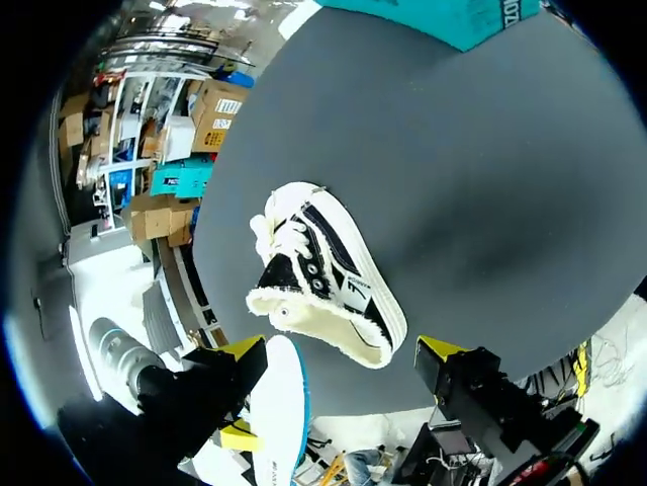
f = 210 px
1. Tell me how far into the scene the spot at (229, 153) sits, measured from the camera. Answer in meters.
0.412 m
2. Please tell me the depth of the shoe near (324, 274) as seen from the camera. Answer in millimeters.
206 mm
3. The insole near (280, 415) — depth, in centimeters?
14.3 cm
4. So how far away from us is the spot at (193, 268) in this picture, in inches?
69.8 in
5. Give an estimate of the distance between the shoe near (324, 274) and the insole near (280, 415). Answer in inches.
5.5 in
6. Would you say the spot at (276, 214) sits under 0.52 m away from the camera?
Yes
